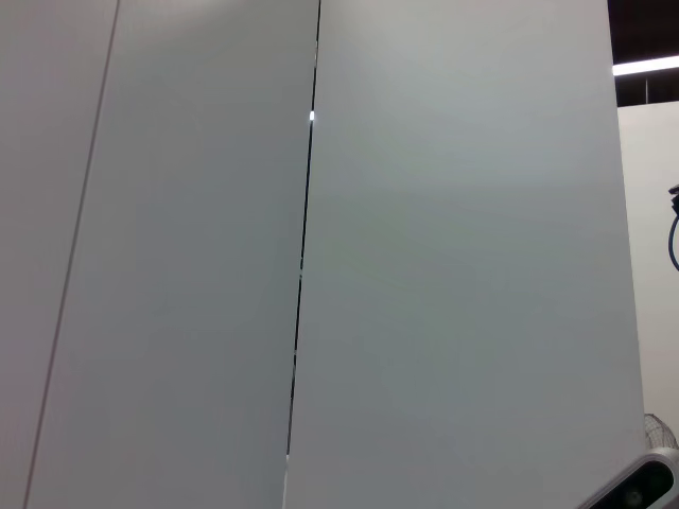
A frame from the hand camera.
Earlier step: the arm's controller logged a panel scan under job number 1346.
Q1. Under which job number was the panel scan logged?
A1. Job number 1346

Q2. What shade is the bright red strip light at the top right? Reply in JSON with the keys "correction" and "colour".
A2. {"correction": "The strip light is not red", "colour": "white"}

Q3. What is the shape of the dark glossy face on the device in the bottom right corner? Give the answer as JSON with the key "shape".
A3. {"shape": "elongated with a rounded end"}

Q4. In this image, is the pale panelled wall @ (424, 265) over 100 centimetres away from the camera? True or false?
A4. False

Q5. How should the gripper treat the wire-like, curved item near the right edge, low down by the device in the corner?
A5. Approach it slowly and avoid pressing on its thin wires, which could bend or snag.

Q6. What's the camera's distance to the spot at pixel (660, 79) in cm?
A6. Approximately 403.2 centimetres.

